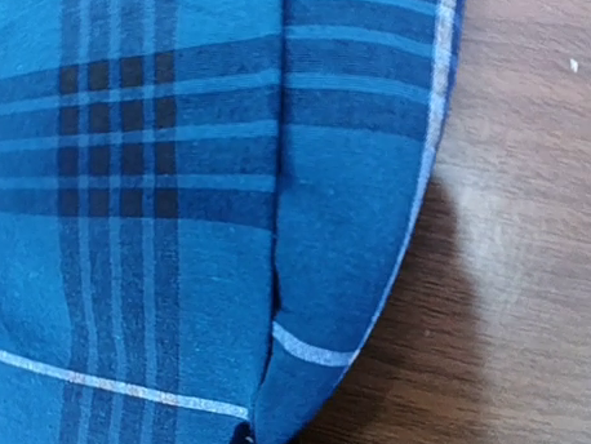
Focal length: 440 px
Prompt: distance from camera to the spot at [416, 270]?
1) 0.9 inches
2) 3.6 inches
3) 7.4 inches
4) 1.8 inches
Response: 2)

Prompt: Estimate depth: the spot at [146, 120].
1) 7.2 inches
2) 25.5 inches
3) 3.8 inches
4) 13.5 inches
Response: 3)

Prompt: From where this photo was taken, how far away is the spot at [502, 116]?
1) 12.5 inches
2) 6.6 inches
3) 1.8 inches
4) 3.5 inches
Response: 4)

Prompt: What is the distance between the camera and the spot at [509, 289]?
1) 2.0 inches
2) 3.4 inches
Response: 2)

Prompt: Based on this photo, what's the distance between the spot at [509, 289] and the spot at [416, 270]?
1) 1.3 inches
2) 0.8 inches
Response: 2)

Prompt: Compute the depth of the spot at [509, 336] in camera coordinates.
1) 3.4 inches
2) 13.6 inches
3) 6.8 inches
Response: 1)

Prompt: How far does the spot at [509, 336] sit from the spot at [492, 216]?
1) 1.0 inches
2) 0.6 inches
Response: 1)

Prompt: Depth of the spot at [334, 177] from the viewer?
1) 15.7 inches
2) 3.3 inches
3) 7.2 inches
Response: 2)

